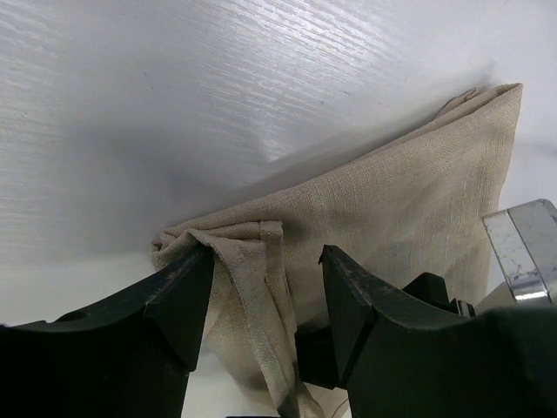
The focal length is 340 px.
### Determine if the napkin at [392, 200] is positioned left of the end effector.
no

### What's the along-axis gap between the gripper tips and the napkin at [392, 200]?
About 34 millimetres.

